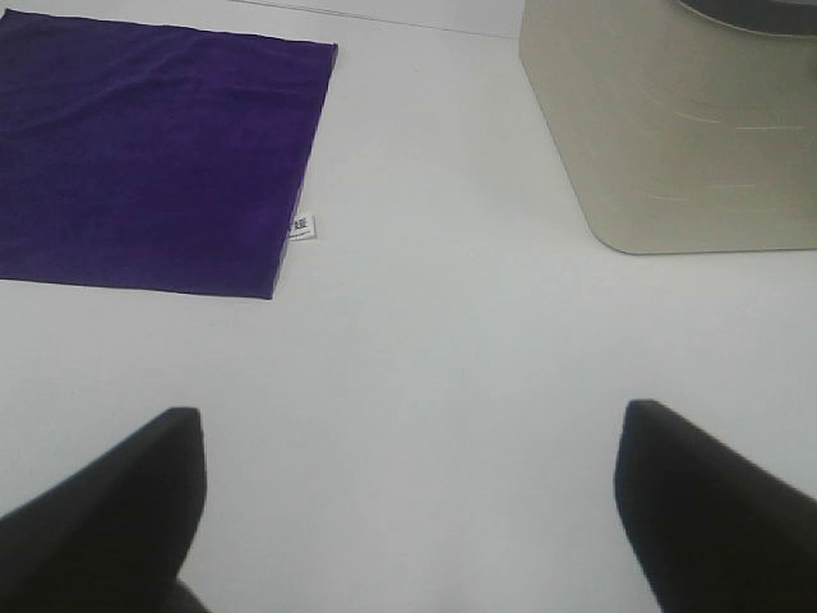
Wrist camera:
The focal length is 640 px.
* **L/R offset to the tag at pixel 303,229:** Left by 7 centimeters
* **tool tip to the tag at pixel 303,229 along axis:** 36 centimeters
